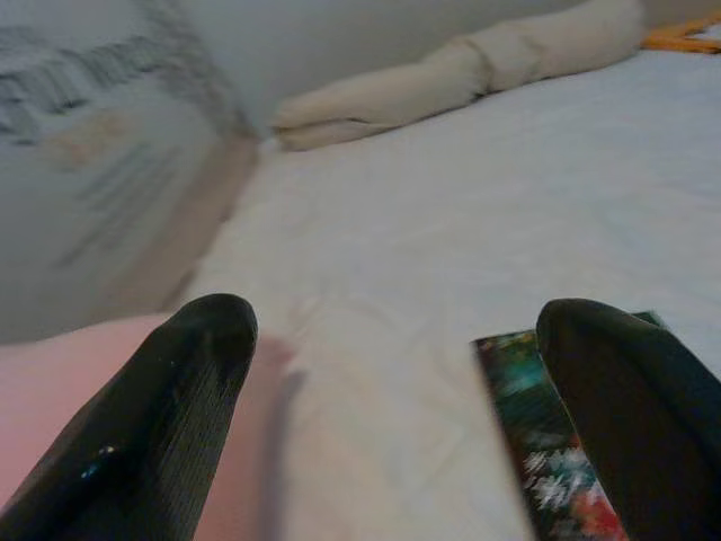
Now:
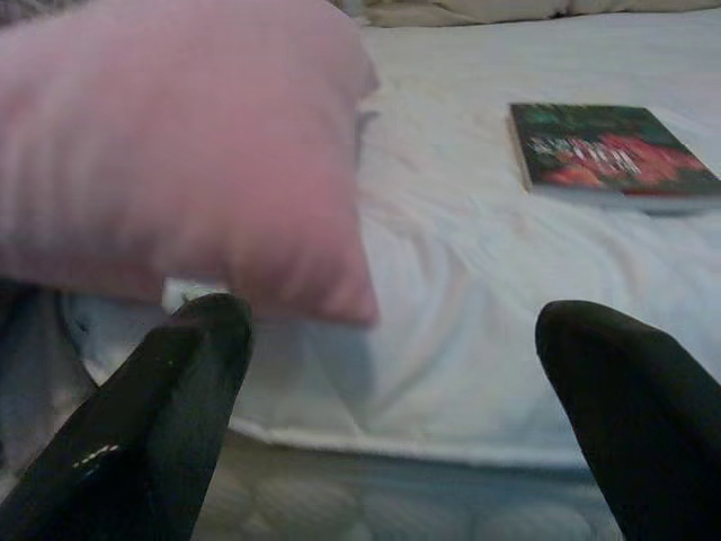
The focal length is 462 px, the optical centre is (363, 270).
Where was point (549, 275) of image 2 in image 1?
out of view
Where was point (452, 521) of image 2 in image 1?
out of view
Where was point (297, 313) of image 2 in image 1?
out of view
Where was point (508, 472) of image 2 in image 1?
out of view
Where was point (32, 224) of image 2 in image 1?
out of view
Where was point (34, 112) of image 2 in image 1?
out of view
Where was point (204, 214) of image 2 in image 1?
out of view
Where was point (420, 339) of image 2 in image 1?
out of view
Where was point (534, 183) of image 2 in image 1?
out of view
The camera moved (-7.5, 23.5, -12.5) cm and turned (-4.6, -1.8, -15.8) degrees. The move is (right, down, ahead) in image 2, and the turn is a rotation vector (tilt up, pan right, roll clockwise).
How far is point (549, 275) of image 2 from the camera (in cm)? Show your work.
Same point in image 1: out of view, so can't triangulate
Depth ≈ 30.0 cm
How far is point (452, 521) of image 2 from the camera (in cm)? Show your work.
Same point in image 1: out of view, so can't triangulate
Depth ≈ 28.5 cm
